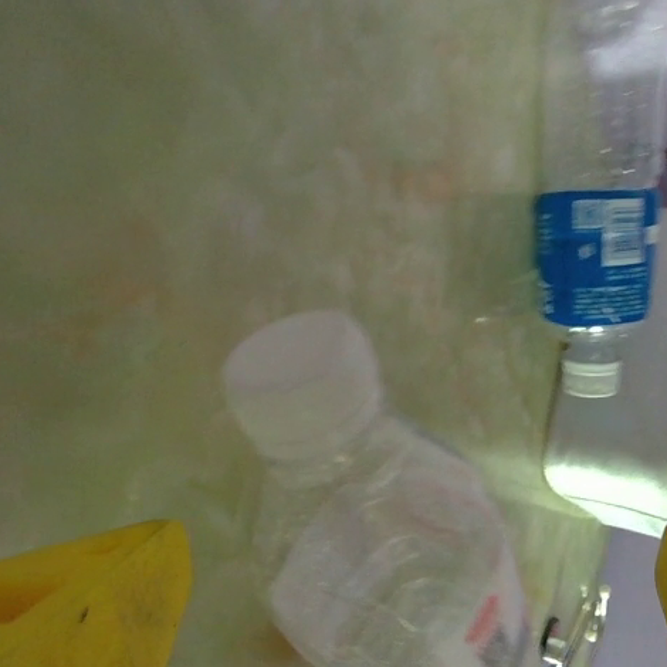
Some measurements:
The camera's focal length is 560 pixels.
the white cap at (294, 358) left/right of gripper:
left
the white cap at (294, 358) depth estimate (mm):
156
